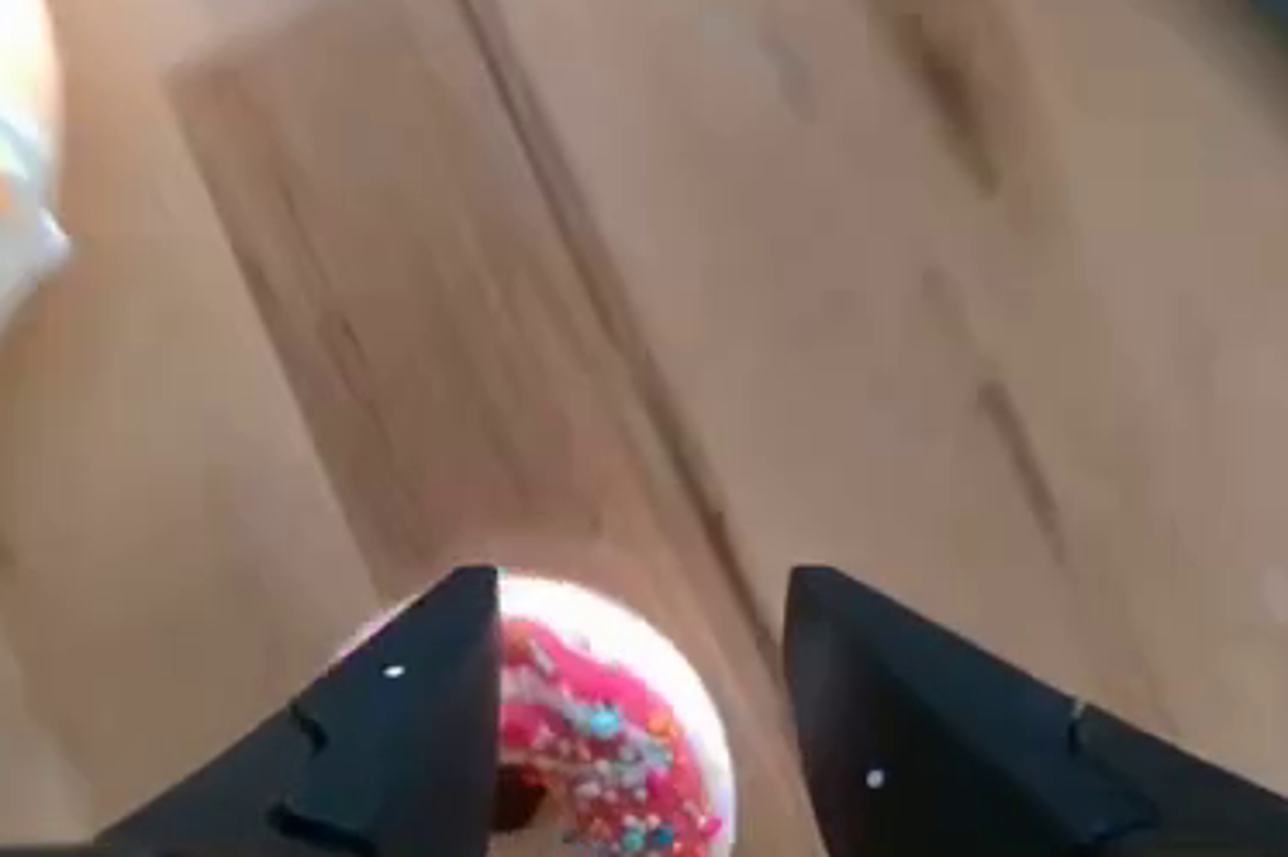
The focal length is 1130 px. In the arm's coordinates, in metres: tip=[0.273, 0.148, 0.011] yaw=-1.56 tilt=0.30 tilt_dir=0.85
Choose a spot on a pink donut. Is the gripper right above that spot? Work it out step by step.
Pink donut: at (616, 772)
Spot straight below the gripper: (681, 553)
Gap right in the picture ≈ -0.005 m
Gap up in the picture ≈ -0.019 m
Picture right, in the arm's axes = (cos(yaw), sin(yaw)) = (cos(-1.56), sin(-1.56)) = (0.011, -1.000)
Picture up, in the arm's axes = (-sin(yaw), cos(yaw)) = (1.000, 0.011)
Move = gap right * picture right + gap up * picture up = -0.005 * (0.011, -1.000) + (-0.019) * (1.000, 0.011) = (-0.019, 0.005) m
Goal = tip + move = (0.273, 0.148) + (-0.019, 0.005) = (0.254, 0.153) m
Distance to move = sqrt((-0.019)^2 + 0.005^2) = 0.01965 m
Lined up (within 0.02 m)? 0.01965 < 0.02, so yes
